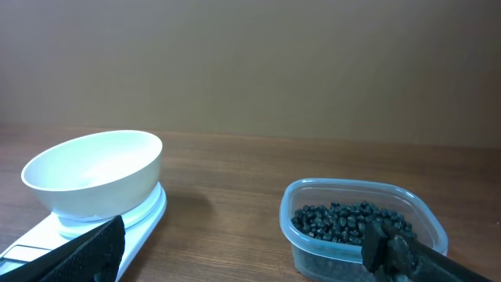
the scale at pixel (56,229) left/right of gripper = Left.
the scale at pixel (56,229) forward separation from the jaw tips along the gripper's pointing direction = 0.173 m.
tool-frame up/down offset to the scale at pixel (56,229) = Down: 0.168 m.
